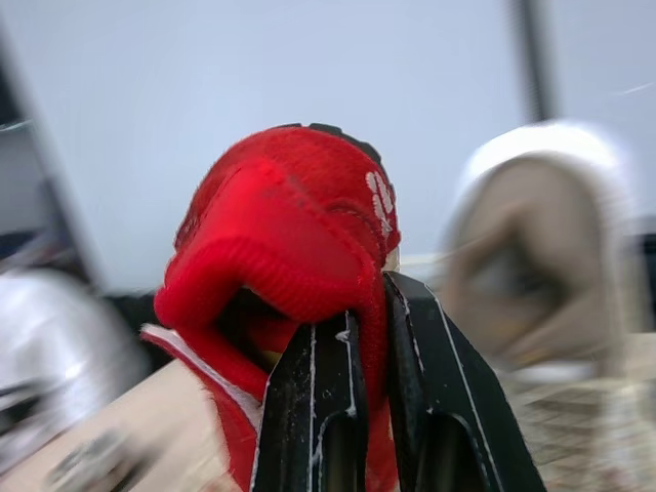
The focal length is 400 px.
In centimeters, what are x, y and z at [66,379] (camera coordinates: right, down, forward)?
(-50.5, 25.3, 77.0)

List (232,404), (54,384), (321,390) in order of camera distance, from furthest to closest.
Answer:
(54,384) → (232,404) → (321,390)

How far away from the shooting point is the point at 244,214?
70 mm

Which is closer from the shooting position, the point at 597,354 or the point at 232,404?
the point at 232,404

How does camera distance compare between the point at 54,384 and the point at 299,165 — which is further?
the point at 54,384

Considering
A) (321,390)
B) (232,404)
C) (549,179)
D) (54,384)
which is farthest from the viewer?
(54,384)

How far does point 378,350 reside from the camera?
0.08 m

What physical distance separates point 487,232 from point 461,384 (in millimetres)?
145

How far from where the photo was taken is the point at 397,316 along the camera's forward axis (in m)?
0.07

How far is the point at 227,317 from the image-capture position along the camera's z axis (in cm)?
8.1

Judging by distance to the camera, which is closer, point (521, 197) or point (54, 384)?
point (521, 197)

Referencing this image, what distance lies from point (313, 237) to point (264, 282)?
13 millimetres

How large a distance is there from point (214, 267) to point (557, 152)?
0.18 meters

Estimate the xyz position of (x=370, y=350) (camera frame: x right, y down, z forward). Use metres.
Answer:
(0.008, 0.019, 0.075)

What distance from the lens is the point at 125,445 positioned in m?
0.46

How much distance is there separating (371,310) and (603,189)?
156 millimetres

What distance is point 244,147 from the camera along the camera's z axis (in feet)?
0.32

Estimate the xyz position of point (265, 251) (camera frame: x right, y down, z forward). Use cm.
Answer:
(-1.0, 0.0, 6.5)

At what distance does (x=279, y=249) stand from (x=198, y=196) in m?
0.04

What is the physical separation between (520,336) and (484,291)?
0.03m

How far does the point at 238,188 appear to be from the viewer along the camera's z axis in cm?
7.8

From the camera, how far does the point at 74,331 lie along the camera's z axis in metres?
0.78

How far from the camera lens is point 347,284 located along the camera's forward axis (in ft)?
0.23
